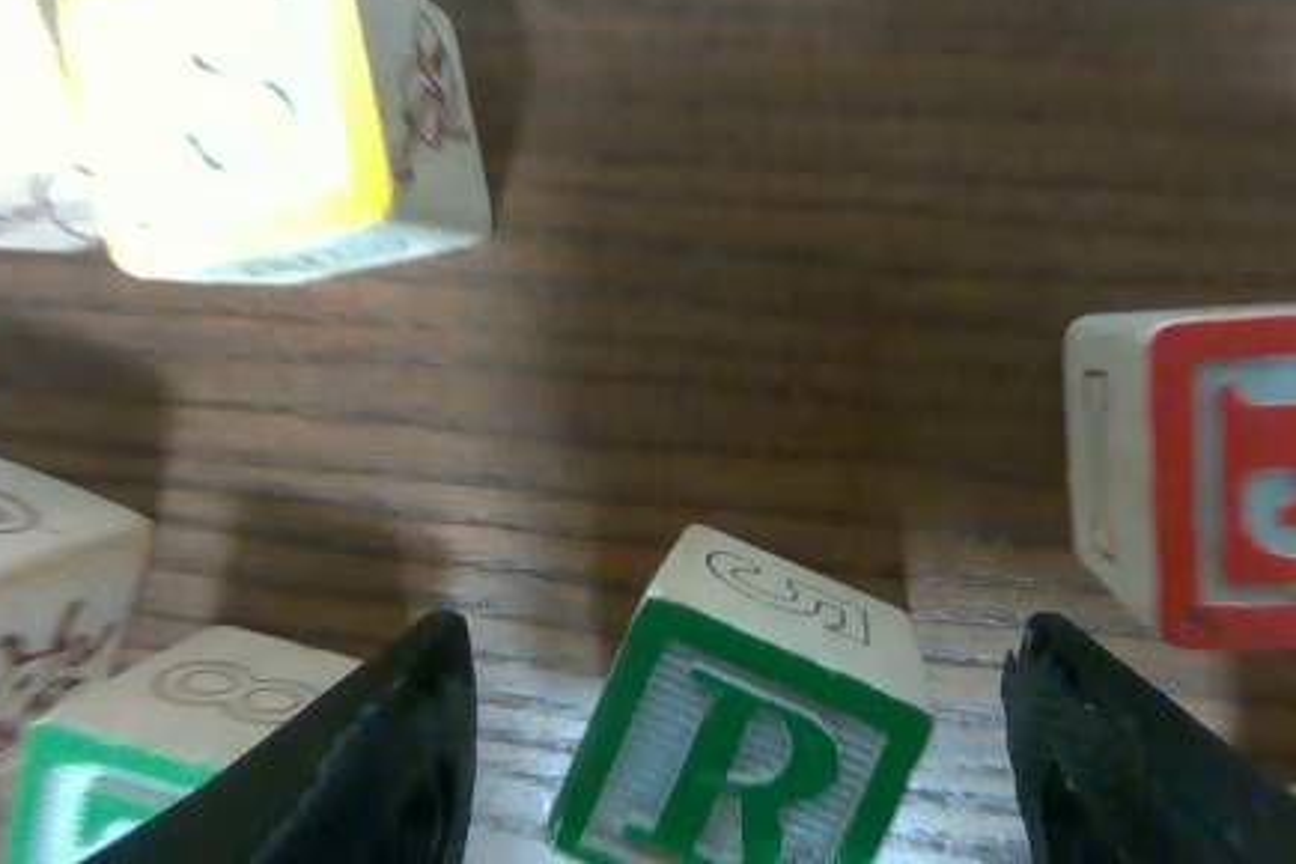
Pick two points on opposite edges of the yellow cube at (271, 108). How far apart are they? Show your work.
True span ≈ 4.0 cm
Opposite edges: (88, 147), (461, 68)
Span in the image = √((461 − 88)² + (147 − 68)²) = 381 px
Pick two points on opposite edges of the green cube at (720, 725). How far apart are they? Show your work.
True span ≈ 2.9 cm
Opposite edges: (611, 679), (899, 801)
Span in the image = √((899 − 611)² + (801 − 679)²) = 313 px
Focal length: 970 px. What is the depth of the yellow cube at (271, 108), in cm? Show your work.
Depth = focal length × true span / span in the image = 970 × 4.0 / 381 = 10.2 cm
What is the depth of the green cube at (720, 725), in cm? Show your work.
Depth = focal length × true span / span in the image = 970 × 2.9 / 313 = 9.0 cm
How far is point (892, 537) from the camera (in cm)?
12.0
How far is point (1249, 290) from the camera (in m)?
0.116
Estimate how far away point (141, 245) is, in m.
0.096
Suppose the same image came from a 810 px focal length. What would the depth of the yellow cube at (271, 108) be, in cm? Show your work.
Depth = focal length × true span / span in the image = 810 × 4.0 / 381 = 8.5 cm
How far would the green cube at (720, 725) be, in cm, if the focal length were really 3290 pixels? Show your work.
Depth = focal length × true span / span in the image = 3290 × 2.9 / 313 = 30.5 cm
